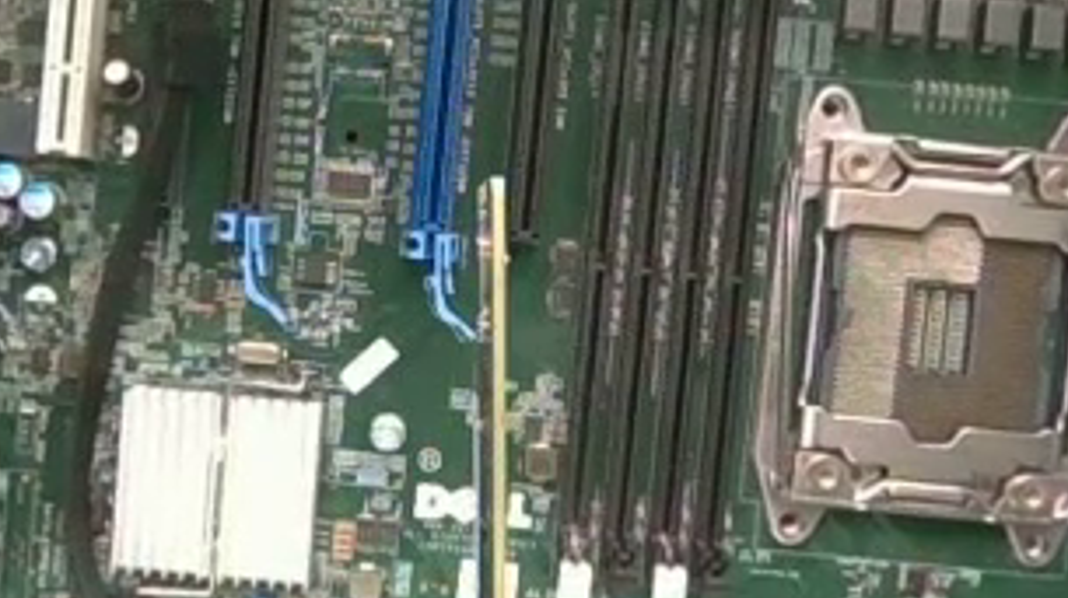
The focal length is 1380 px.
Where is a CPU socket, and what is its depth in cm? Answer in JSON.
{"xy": [936, 337], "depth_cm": 30.9}
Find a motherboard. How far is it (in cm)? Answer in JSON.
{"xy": [695, 12], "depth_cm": 30.8}
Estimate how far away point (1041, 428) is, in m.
0.309
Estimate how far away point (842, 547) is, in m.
0.314
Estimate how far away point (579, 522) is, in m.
0.309
